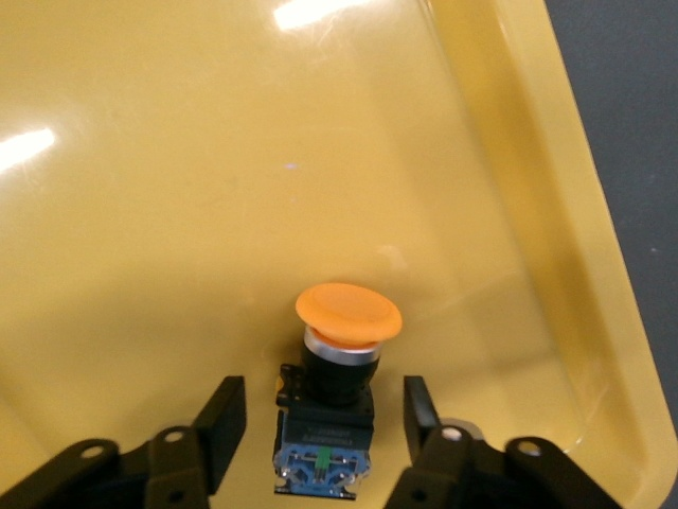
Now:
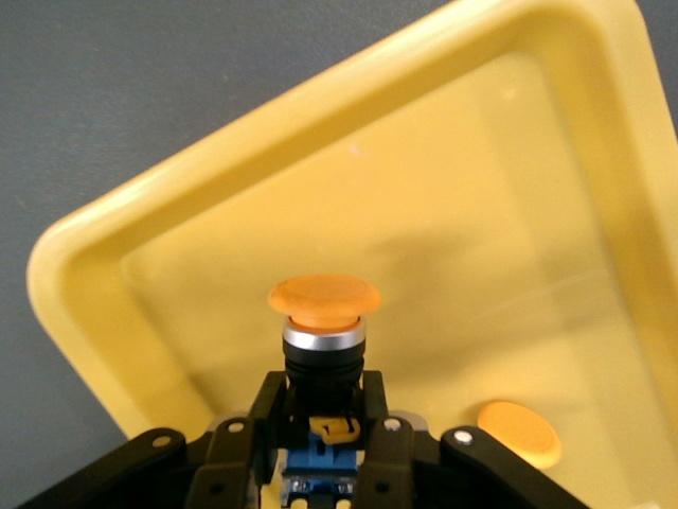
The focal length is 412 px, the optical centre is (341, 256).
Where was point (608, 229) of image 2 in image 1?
[450, 39]
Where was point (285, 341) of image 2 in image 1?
moved
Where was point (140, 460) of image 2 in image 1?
on the gripper
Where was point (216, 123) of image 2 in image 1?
out of view
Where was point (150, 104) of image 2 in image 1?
out of view
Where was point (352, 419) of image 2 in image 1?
moved
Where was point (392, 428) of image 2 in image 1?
on the gripper
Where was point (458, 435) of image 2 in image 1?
on the gripper
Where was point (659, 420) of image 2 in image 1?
[533, 306]
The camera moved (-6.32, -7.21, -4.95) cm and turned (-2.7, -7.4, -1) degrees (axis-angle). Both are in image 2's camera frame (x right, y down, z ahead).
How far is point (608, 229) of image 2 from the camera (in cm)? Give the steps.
In image 1: (450, 39)
Lens distortion: small
With the camera's turn undone = (450, 39) rotated by (2.7, 7.4, 1) degrees = (518, 5)
Disparity in y = 5 - 229 = -224 px
Pixels from centre = 5 - 256 = -251 px
Depth = (focal length * move down - pixels from centre * move ahead) / disparity = (412 * (-7.21) - (-251) * (-4.95)) / (-224) = (-2970.52 - 1242.45) / (-224) = -4212.97 / (-224) = 18.8 cm
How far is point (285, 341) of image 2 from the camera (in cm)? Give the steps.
In image 1: it moved, so can't triangulate
Estimated depth ~ 13.9 cm
